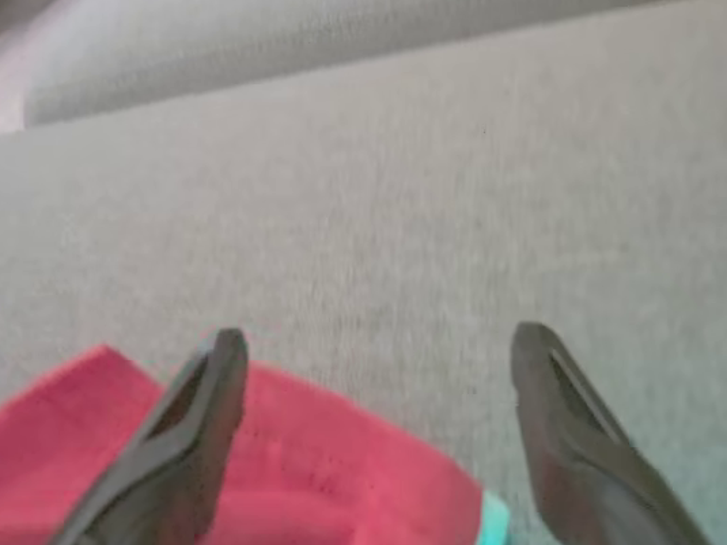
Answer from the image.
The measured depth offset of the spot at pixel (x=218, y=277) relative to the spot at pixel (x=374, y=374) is 4.4 cm.
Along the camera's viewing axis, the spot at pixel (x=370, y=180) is 21.4 cm out.
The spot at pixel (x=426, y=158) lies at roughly 21.6 cm from the camera.
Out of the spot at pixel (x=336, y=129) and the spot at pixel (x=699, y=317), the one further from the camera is the spot at pixel (x=336, y=129).
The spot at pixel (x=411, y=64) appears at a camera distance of 28.9 cm.
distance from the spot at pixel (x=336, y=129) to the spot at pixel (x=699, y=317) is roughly 14.9 cm
